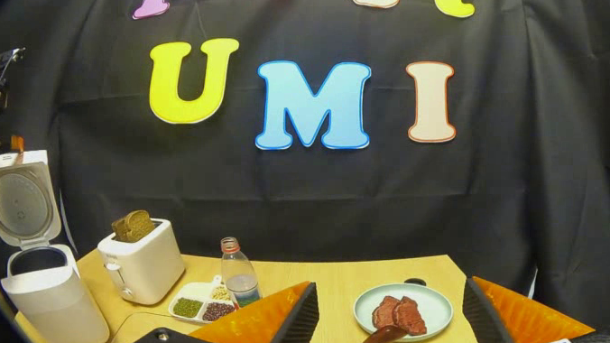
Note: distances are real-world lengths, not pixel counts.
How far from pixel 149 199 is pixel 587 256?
1.47m

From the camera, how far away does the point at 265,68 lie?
35.49 inches

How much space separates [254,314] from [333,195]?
81.1cm

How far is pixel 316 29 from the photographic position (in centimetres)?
88.3

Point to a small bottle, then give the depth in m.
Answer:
[239,273], 0.477 m

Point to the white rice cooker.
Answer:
[53, 302]

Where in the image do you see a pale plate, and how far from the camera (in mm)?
(430, 302), 510 mm

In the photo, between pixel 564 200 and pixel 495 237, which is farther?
pixel 495 237

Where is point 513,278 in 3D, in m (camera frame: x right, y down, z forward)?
(0.717, 0.461, 0.787)

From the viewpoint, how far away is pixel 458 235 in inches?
34.42

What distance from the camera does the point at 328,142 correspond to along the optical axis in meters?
0.91

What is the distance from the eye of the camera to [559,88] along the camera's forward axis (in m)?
0.66

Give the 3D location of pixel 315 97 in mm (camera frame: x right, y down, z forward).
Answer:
(26, -265, 900)

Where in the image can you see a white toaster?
(143,264)

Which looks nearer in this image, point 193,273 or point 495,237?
point 193,273

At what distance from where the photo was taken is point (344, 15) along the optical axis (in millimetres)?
875

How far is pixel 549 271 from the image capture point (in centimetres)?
62.1

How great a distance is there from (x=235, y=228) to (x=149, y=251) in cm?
38.8

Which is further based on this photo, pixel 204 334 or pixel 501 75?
pixel 501 75

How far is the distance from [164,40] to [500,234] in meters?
1.44

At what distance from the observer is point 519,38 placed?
797 mm
